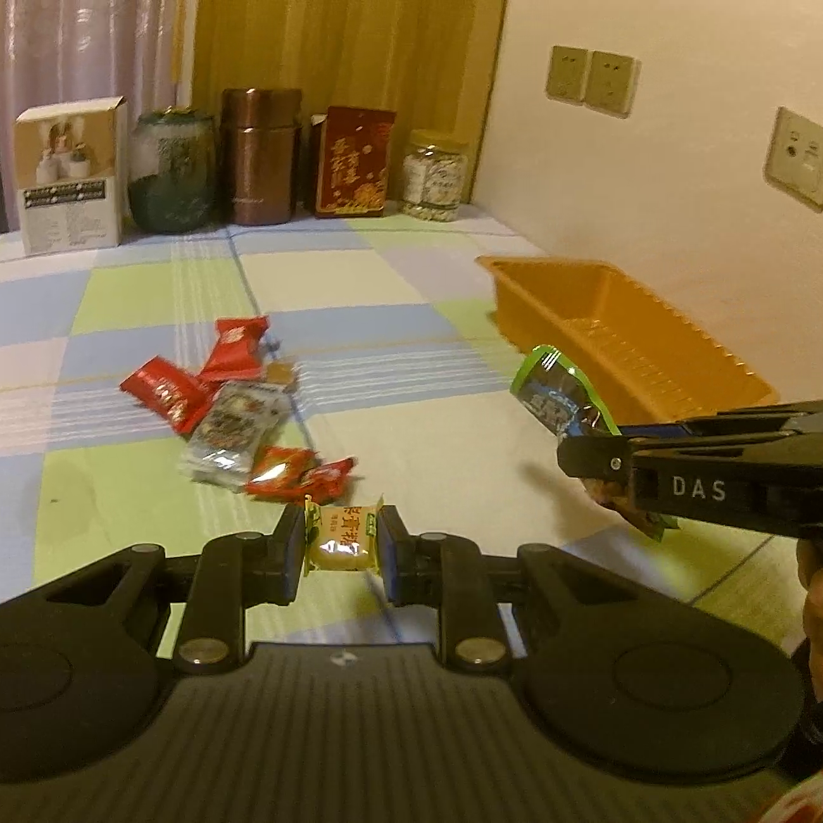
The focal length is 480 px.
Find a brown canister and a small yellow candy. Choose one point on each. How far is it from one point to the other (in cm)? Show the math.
Brown canister: pixel (261, 165), depth ≈ 55.9 cm
Small yellow candy: pixel (341, 543), depth ≈ 14.1 cm
Offset in the image plane ≈ 36.6 cm
Depth offset = 55.9 - 14.1 = 41.8 cm
Total distance = √(offset in the image plane² + depth offset²) = √(36.6² + 41.8²) = 55.6 cm
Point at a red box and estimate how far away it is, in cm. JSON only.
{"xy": [356, 162], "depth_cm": 60.3}
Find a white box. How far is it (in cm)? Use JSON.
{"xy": [71, 181], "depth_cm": 45.1}
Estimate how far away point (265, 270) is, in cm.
50.2
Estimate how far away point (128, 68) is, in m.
1.02
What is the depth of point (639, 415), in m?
0.28
